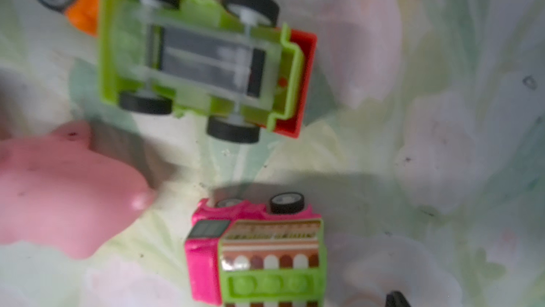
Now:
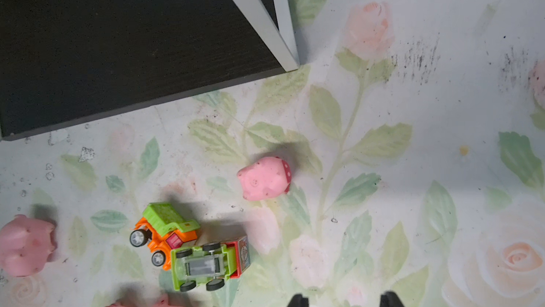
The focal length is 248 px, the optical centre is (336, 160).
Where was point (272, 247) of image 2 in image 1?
[371, 96]
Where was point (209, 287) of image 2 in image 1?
[217, 128]
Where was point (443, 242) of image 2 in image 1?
out of view
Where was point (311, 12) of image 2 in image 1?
out of view
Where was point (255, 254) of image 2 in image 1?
[327, 100]
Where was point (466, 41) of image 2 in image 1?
out of view
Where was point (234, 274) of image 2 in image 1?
[289, 124]
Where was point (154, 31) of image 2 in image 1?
out of view
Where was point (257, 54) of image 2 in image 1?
out of view
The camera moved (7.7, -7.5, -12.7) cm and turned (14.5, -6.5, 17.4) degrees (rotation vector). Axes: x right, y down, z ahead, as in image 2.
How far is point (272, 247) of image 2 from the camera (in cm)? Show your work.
Same point in image 1: (371, 96)
Lens distortion: small, but non-square pixels can throw off triangulation
Depth ≈ 22.1 cm
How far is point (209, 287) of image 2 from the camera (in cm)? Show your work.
Same point in image 1: (217, 128)
Lens distortion: small, but non-square pixels can throw off triangulation
Depth ≈ 19.0 cm
